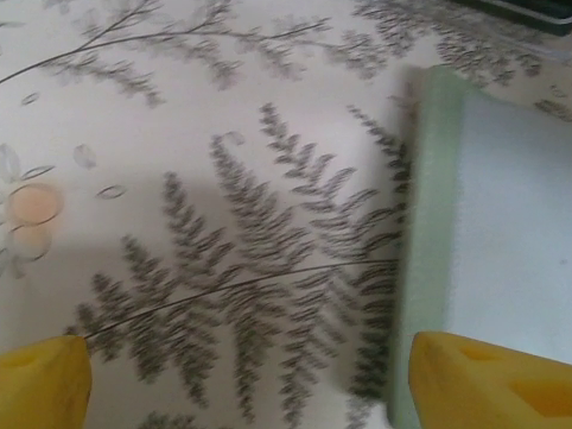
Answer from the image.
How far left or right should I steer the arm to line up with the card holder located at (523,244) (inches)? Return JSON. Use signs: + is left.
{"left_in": -3.2}

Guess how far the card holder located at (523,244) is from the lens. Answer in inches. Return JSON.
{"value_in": 5.4}

